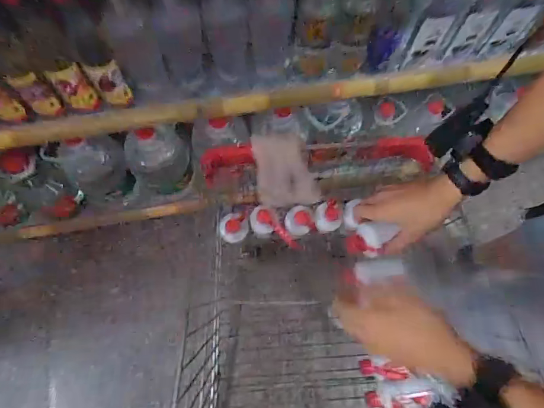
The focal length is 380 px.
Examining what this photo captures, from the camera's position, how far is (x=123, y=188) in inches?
38.13

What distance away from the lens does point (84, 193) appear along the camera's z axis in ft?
3.107

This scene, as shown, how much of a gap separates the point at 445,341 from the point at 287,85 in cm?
56.3

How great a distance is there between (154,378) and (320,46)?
1007 millimetres

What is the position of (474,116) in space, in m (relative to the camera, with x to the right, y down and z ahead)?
(0.527, -0.228, 0.981)

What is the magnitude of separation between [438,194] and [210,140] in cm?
55.3

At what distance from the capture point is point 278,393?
729 millimetres

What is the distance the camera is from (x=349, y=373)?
72.8 cm

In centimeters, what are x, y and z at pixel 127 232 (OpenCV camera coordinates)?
(-45.7, 8.9, 119.2)

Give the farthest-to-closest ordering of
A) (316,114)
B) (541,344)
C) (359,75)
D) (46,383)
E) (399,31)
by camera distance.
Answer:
1. (46,383)
2. (316,114)
3. (359,75)
4. (399,31)
5. (541,344)

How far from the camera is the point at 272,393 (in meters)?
0.729

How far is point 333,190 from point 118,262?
77.8 cm

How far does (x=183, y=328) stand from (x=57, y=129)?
69.6 cm

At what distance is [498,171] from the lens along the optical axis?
405 mm

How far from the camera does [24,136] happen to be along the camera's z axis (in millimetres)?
720

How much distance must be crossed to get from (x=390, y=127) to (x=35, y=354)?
1.196m

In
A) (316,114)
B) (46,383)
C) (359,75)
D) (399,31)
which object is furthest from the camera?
(46,383)

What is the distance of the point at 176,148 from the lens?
882 mm

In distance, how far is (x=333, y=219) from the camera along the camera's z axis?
694 millimetres

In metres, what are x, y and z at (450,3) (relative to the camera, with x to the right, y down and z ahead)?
(0.307, -0.345, 0.648)

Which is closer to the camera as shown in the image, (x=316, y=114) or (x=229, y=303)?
(x=229, y=303)

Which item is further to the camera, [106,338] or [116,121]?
[106,338]
